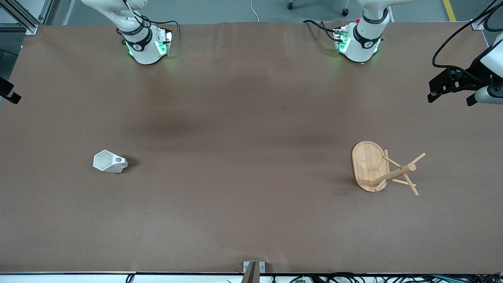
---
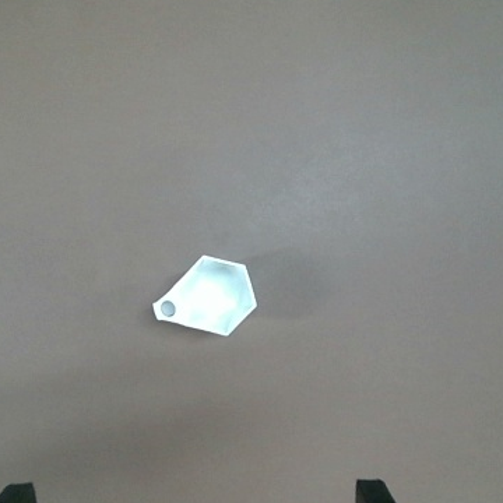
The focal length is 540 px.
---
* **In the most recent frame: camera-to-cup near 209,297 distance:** 630 millimetres
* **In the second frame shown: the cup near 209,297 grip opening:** 99 millimetres
